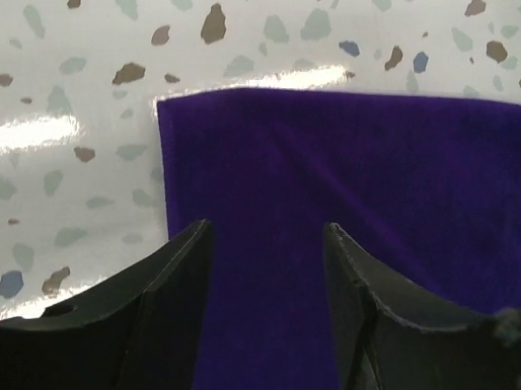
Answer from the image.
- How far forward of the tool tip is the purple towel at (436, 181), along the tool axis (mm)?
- It's 104 mm.
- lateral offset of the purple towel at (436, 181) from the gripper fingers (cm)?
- Maybe 11.9 cm to the right.
